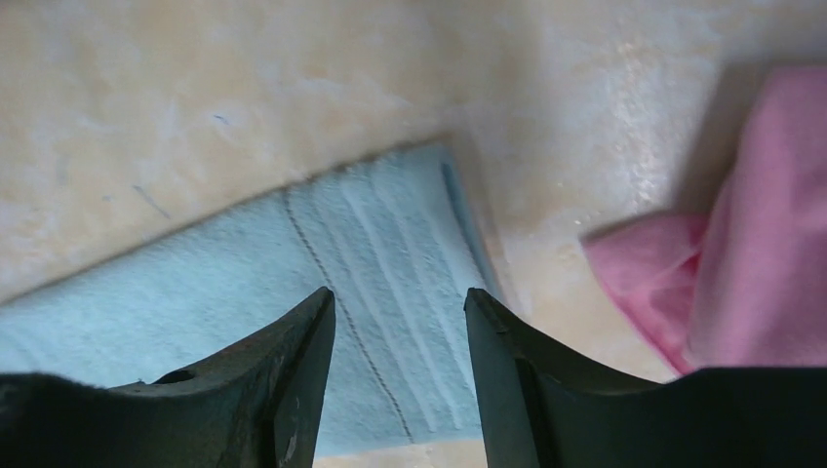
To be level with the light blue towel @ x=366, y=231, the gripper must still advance 4.2 centimeters.
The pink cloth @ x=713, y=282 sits 9.9 centimeters from the gripper's fingertips.
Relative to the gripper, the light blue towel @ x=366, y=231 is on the left.
